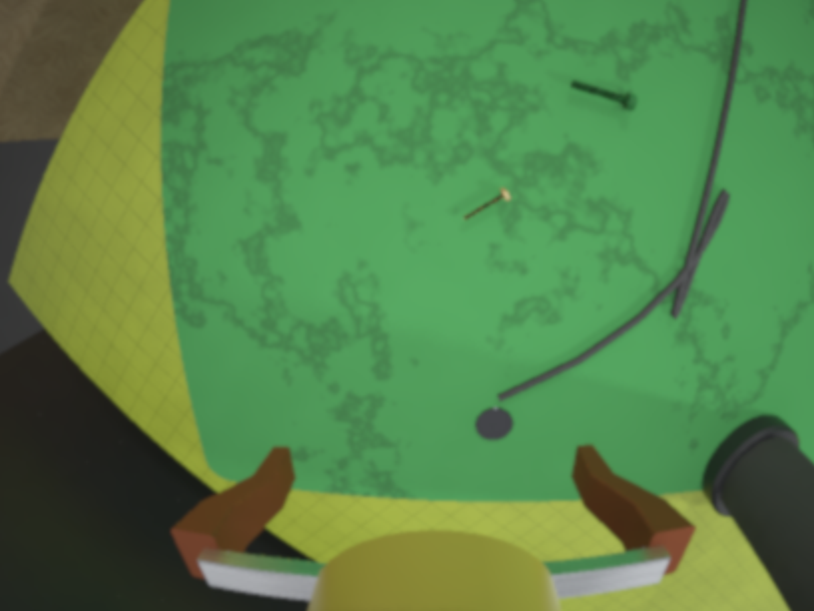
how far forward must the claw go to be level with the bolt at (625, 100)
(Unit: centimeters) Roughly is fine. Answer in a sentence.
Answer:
Only counting the approach direction, the bolt at (625, 100) is forward of the fingertip plane by 9 centimeters.
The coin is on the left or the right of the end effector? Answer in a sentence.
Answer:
With the gripper as reference, the coin sits to the right.
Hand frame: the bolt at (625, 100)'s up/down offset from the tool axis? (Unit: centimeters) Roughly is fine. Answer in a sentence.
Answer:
Aligning the fingers with the bolt at (625, 100), as seen in the wrist camera, takes a vertical move of 14 centimeters up.
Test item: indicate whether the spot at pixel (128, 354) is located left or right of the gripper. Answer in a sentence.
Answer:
For alignment with the spot at pixel (128, 354), the direction of travel is left.
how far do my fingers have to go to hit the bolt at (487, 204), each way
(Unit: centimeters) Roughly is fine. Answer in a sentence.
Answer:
For the jaws to reach the bolt at (487, 204), they need to travel 3 centimeters right, 8 centimeters up and 10 centimeters forward.
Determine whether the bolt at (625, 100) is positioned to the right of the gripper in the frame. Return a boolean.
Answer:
true
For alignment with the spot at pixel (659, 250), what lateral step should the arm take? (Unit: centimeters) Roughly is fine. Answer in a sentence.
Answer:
Centering the tool tip on the spot at pixel (659, 250) calls for a sideways translation of 13 centimeters right.
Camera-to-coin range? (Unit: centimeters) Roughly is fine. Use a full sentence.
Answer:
The distance between the camera and the coin comes out to 26 centimeters.
